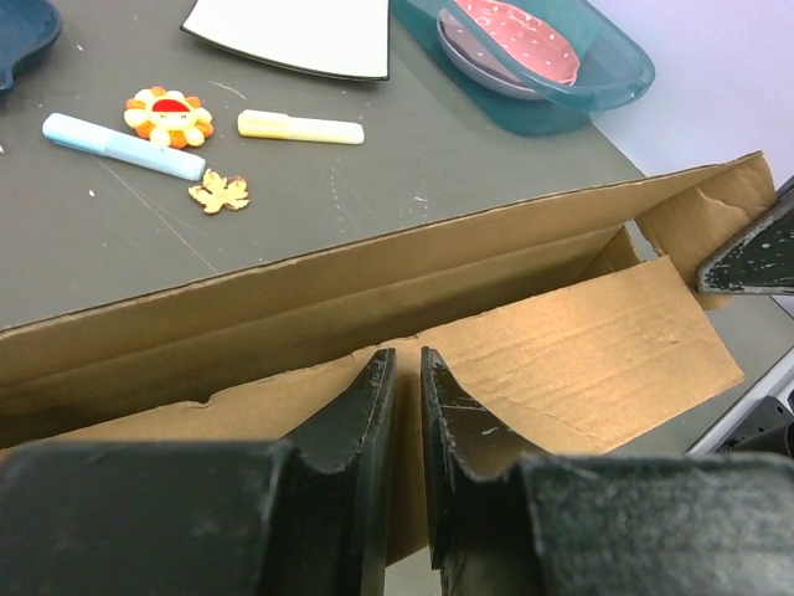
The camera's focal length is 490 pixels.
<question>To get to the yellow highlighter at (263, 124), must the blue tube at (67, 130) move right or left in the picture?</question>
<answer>right</answer>
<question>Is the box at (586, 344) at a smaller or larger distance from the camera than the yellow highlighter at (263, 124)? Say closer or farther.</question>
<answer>closer</answer>
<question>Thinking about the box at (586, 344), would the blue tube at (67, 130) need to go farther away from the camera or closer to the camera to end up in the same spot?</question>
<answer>closer</answer>
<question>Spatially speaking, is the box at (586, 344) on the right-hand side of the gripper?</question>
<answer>yep</answer>
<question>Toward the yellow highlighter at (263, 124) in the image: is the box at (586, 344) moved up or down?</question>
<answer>up</answer>
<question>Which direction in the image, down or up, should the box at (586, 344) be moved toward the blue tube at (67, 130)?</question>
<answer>up</answer>
